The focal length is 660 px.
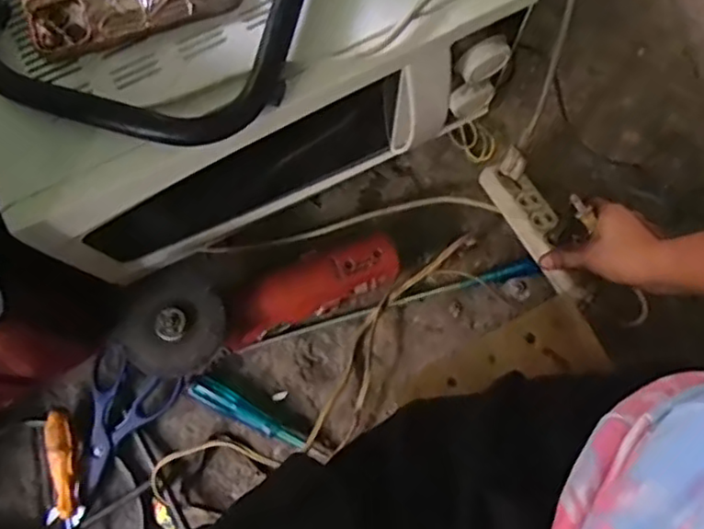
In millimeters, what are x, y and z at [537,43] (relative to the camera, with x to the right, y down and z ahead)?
(225, -268, 805)

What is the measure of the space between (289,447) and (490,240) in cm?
31.8

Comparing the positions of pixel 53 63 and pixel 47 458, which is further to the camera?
pixel 47 458

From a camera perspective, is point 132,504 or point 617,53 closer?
point 132,504

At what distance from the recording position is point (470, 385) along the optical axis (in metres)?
0.549

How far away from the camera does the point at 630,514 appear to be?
29.5 centimetres

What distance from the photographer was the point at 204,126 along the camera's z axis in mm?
474

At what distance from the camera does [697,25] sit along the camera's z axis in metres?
0.789

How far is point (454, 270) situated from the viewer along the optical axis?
28.92 inches

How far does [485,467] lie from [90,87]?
1.289 feet

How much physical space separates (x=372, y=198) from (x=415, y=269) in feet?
0.315

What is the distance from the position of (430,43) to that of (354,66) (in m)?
0.065

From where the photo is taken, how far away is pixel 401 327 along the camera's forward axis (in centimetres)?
72.7

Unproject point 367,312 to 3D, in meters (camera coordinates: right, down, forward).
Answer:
(0.017, 0.052, 0.719)

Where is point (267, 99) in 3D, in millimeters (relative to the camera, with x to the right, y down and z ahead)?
(-62, -121, 487)

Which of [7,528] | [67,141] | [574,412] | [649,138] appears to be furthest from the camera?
[649,138]

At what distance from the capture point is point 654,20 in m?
0.781

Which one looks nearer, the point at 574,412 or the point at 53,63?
the point at 574,412

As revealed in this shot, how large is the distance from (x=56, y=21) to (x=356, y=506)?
1.365 ft

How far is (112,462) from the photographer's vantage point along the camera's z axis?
69.5cm

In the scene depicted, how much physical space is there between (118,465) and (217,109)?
41.5cm

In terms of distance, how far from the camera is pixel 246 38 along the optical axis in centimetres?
51.2

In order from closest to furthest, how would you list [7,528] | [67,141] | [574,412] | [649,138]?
[574,412] < [67,141] < [7,528] < [649,138]
